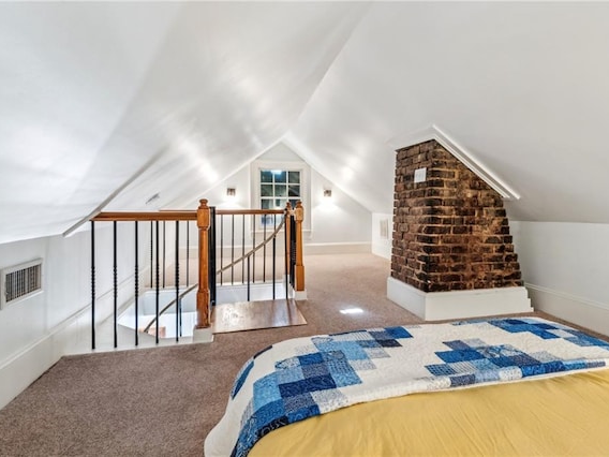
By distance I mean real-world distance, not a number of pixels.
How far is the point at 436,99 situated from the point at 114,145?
2.17 metres

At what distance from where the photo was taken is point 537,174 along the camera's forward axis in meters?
2.35

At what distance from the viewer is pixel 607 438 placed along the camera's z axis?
23.8 inches

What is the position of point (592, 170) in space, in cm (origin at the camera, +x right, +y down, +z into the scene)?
(194, -39, 198)

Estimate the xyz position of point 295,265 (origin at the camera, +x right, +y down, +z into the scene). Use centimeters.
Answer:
(-10, 42, 344)

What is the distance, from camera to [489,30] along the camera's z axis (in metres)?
1.61

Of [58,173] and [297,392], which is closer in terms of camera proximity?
[297,392]

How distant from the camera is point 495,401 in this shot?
724mm

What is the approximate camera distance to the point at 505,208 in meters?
3.03

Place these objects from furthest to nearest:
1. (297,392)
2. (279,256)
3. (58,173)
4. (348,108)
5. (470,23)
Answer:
1. (279,256)
2. (348,108)
3. (470,23)
4. (58,173)
5. (297,392)

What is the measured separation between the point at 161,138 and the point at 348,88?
198cm

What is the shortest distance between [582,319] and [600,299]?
0.23m

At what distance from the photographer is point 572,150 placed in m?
1.94

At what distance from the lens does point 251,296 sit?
3.98m

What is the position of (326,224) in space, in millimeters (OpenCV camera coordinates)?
(490, -82, 6607)

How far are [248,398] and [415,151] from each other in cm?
277

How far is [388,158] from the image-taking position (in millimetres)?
3799

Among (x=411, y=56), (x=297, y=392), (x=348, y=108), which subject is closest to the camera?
(x=297, y=392)

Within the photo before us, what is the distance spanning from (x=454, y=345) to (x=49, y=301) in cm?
234

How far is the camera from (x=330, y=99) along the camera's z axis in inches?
135

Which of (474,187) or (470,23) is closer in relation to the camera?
(470,23)

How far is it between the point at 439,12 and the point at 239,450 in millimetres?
2194

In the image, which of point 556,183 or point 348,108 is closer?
point 556,183
